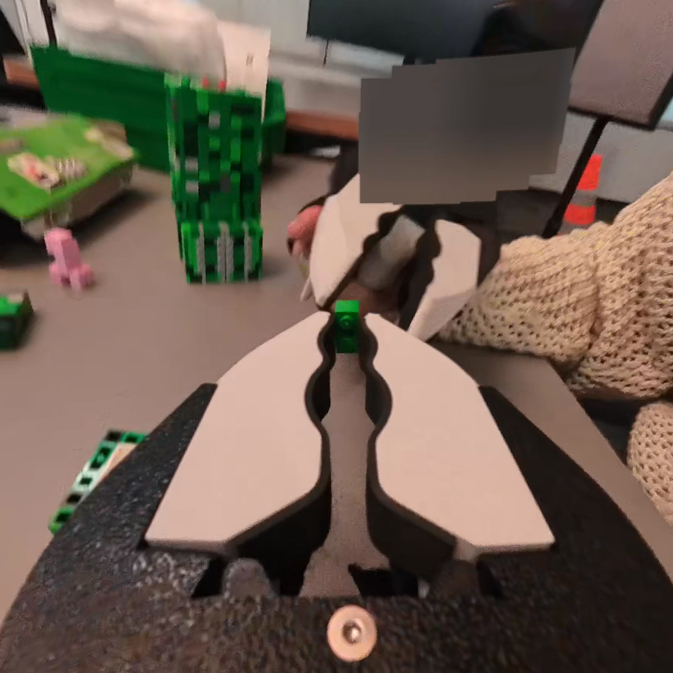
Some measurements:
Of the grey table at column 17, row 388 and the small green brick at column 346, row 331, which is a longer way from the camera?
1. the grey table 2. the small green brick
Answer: 1
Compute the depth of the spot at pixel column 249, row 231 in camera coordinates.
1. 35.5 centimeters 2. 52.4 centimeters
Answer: 1
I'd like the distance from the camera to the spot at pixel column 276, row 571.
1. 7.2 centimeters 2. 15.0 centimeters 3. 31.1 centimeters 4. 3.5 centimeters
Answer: 1
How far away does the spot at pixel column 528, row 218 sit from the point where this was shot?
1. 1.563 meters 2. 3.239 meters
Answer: 2
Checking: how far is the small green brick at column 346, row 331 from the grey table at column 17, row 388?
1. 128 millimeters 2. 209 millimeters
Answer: 2
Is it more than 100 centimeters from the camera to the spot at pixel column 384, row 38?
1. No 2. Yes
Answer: 2
